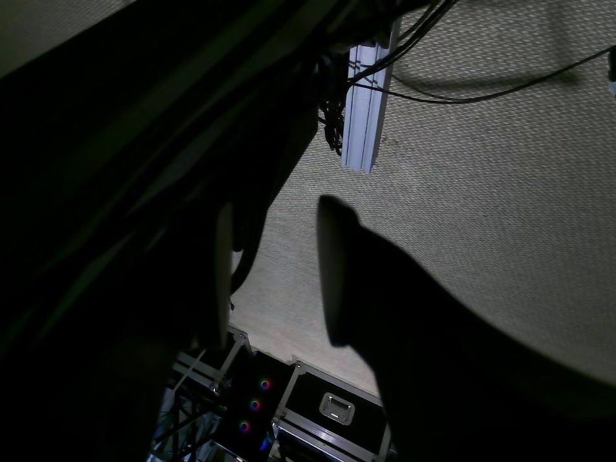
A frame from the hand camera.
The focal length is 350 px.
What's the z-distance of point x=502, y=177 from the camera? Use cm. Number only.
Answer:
65.4
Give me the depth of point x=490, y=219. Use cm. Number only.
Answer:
72.4
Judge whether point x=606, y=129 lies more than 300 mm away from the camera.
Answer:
yes
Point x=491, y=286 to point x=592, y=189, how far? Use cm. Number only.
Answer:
30.8
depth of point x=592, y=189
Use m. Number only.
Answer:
0.621
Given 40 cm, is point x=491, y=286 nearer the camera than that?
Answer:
no
